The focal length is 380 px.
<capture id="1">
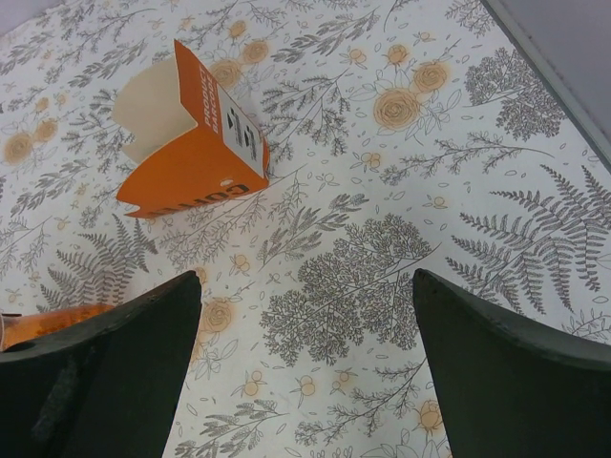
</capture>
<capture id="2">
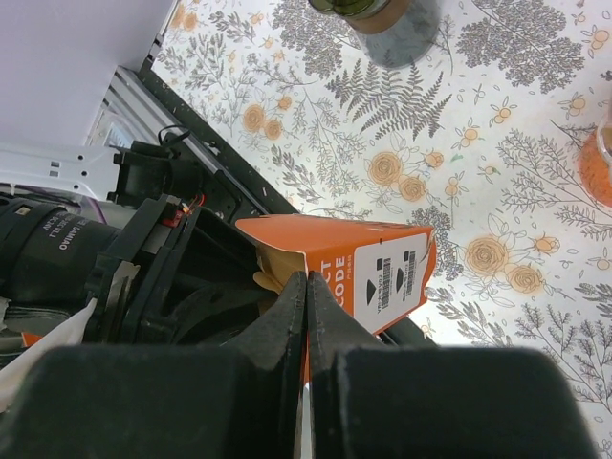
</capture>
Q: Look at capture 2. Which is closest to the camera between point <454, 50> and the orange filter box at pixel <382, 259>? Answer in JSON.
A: {"answer": "orange filter box at pixel <382, 259>"}
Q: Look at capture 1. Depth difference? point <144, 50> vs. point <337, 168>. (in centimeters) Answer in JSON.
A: {"answer_cm": 9.0}
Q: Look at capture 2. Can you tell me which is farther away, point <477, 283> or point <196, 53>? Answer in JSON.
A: {"answer": "point <196, 53>"}
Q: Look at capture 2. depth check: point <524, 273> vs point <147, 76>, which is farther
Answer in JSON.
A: {"answer": "point <147, 76>"}
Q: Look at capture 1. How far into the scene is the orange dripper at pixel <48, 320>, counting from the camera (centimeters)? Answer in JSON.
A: {"answer_cm": 29.9}
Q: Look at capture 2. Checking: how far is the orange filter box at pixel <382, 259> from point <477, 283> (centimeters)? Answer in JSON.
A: {"answer_cm": 23.9}
